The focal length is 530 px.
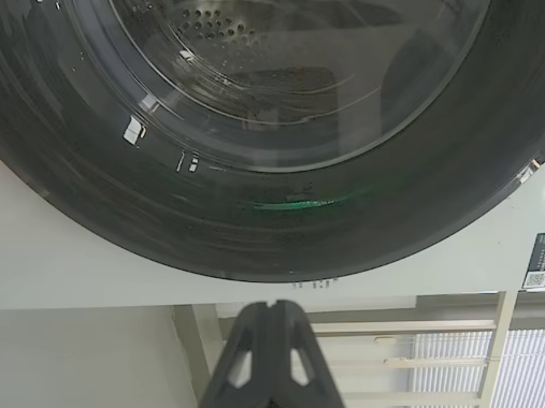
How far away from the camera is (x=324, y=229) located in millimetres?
435

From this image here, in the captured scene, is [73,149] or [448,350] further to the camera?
[448,350]

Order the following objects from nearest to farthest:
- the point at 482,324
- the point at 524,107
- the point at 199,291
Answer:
the point at 524,107, the point at 199,291, the point at 482,324

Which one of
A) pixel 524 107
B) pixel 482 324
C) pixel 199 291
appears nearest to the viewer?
pixel 524 107

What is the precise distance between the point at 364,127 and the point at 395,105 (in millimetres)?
29

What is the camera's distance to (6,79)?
38.1 centimetres

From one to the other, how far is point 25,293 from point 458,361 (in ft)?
4.977

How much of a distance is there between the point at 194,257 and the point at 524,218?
29.0 cm

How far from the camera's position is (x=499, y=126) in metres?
0.381

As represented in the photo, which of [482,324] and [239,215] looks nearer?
[239,215]

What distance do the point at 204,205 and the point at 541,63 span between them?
26.6 cm

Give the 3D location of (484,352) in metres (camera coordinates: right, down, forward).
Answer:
(0.706, 0.498, 1.727)

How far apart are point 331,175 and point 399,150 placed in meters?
0.058

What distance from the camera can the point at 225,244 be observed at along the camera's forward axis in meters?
0.442

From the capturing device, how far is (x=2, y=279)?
50.5cm

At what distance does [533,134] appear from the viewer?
0.365 metres

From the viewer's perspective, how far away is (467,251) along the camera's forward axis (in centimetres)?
48.6

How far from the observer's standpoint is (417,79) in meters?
0.419

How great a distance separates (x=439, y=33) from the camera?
1.299ft

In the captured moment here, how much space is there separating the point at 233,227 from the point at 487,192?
20.0 centimetres

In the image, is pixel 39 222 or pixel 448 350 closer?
pixel 39 222

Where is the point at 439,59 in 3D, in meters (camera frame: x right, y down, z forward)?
(0.127, -0.109, 0.406)

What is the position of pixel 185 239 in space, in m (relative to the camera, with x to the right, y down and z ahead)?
(-0.072, 0.031, 0.439)
